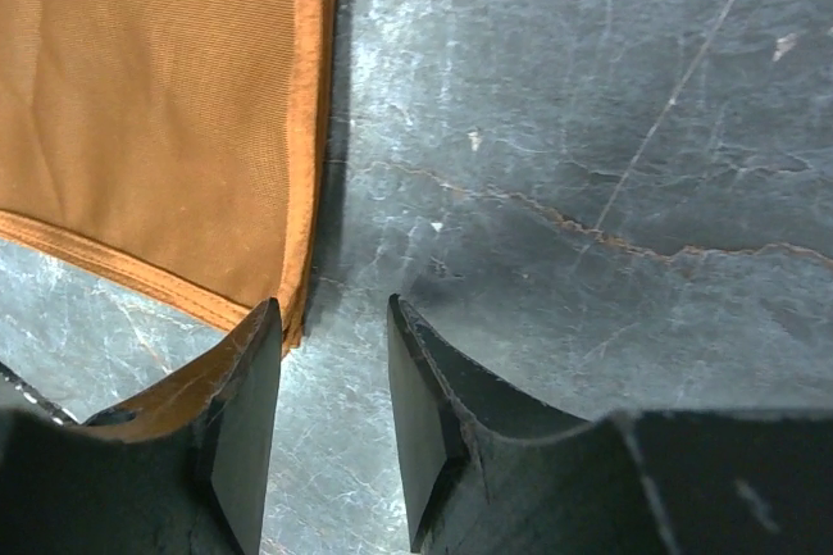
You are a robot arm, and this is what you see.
Question: Along the line the hand is pointing, how far ahead of the fingertips does the cloth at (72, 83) lie? A rough figure will do.
Answer: 3in

Question: Side of the cloth with respect to the end effector: left or right?
Answer: left

